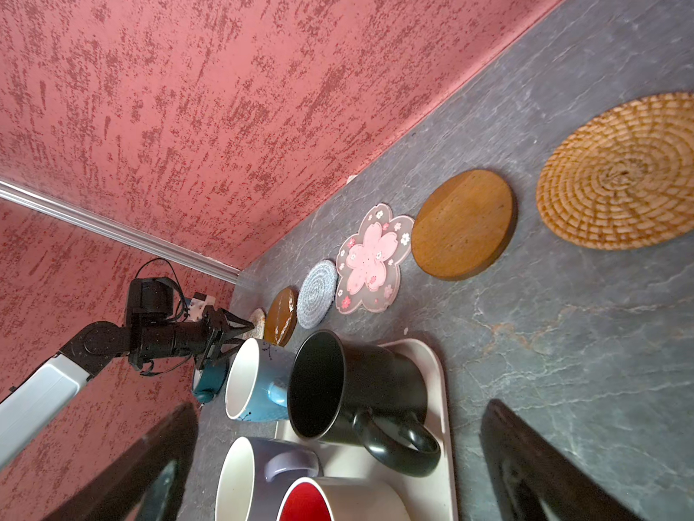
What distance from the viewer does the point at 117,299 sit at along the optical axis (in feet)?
2.40

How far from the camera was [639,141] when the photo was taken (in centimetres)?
20.8

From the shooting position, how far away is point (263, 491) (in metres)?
0.27

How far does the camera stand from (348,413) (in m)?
0.21

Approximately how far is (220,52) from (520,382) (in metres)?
0.48

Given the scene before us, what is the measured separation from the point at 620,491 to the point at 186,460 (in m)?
0.22

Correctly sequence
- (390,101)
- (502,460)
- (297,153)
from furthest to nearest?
(297,153), (390,101), (502,460)

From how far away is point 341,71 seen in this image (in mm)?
399

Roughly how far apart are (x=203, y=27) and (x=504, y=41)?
14.59 inches

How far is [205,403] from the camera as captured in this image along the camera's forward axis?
712mm

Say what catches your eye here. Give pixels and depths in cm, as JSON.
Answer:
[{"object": "black cup", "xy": [356, 387], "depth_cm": 21.6}, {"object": "wicker disc", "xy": [645, 172], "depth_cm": 20.0}]

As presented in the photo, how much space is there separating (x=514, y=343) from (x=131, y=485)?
0.790 feet

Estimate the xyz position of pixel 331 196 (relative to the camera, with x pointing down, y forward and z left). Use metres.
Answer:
(-0.124, 0.603, 0.034)

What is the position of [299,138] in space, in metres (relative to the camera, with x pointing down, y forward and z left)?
(-0.195, 0.496, 0.082)

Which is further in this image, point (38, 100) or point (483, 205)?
point (38, 100)

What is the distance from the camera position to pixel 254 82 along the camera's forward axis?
416mm

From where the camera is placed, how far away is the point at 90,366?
1.329 feet

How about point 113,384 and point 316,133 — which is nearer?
point 316,133
